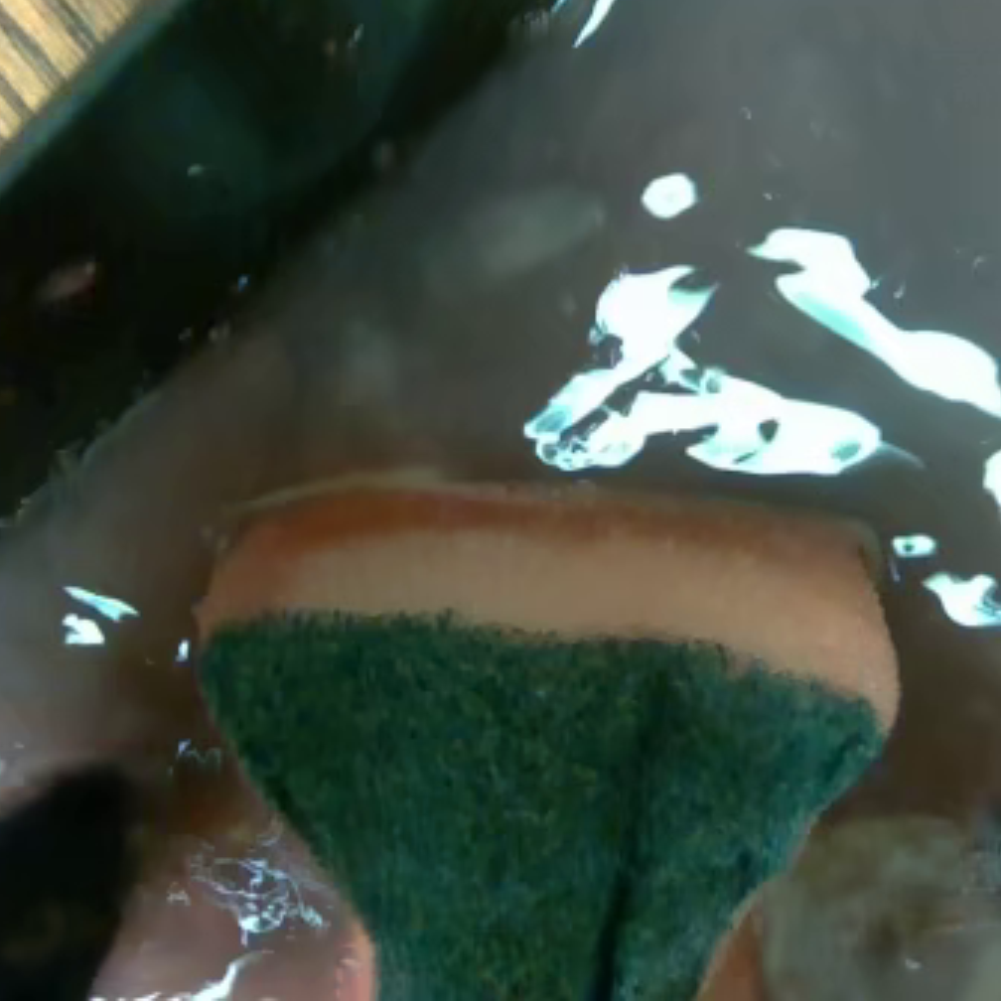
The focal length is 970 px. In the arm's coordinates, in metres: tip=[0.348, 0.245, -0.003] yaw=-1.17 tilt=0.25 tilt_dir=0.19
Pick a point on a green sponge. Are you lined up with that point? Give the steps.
Green sponge: at (549, 793)
Where the gripper would land: (564, 810)
Gap right in the picture ≈ -0.003 m
Gap up in the picture ≈ 0.014 m
Picture right, in the arm's axes = (cos(yaw), sin(yaw)) = (cos(-1.17), sin(-1.17)) = (0.390, -0.921)
Picture up, in the arm's axes = (-sin(yaw), cos(yaw)) = (0.921, 0.390)
Move = gap right × picture right + gap up × picture up = -0.003 × (0.390, -0.921) + 0.014 × (0.921, 0.390) = (0.012, 0.008) m
Goal = tip + move = (0.348, 0.245) + (0.012, 0.008) = (0.360, 0.253) m
Distance to move = √(0.012² + 0.008²) = 0.014 m
Lined up (within 0.02 m)? 0.014 < 0.02, so yes
